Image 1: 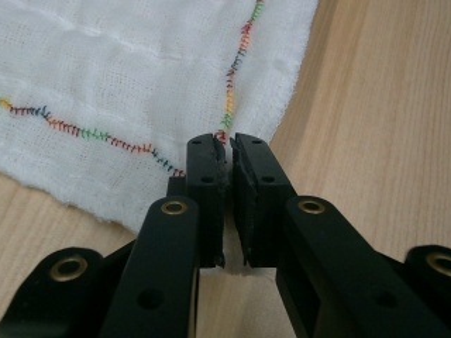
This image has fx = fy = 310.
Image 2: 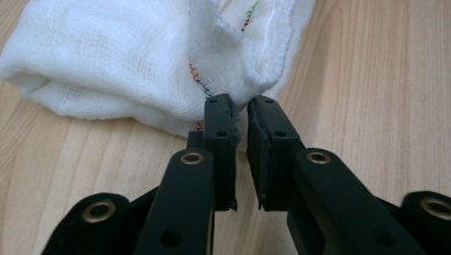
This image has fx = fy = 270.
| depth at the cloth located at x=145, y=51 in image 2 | 0.110 m |
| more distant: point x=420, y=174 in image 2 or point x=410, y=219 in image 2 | Point x=420, y=174 in image 2 |
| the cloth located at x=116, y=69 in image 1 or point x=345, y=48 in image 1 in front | The cloth located at x=116, y=69 in image 1 |
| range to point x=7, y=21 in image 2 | 0.166 m |
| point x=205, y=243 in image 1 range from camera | 0.083 m |
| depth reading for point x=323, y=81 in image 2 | 0.135 m |
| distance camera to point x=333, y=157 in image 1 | 0.146 m |
